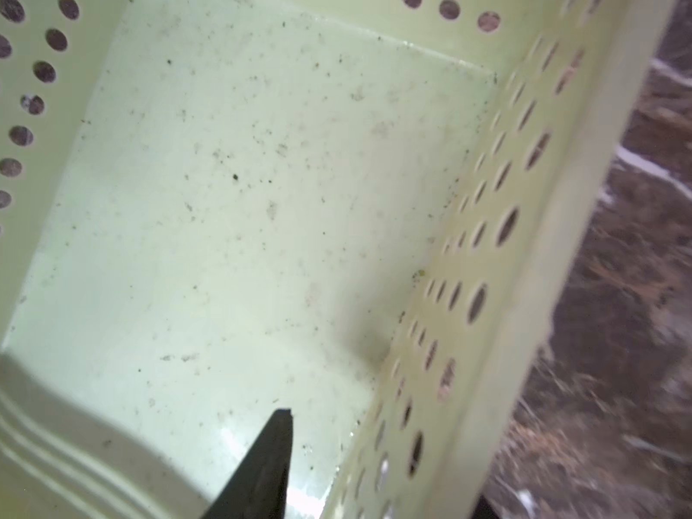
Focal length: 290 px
Q: So how far away from us is pixel [367, 232] in this picture?
A: 137 mm
Q: From this vantage point, how far off is pixel [675, 269]?
A: 138 mm
Q: Work out how far pixel [645, 147] is from the camera's viewpoint.
A: 142 mm
Q: Tell me the distance from the camera to pixel [331, 465].
A: 136 mm
Q: I want to know how far pixel [169, 419] is from the camera.
A: 148 mm
Q: Can you tell how far pixel [420, 168] is from the camera?
A: 135 mm
Q: How far away from the viewer does pixel [64, 152] sit?
A: 156 mm
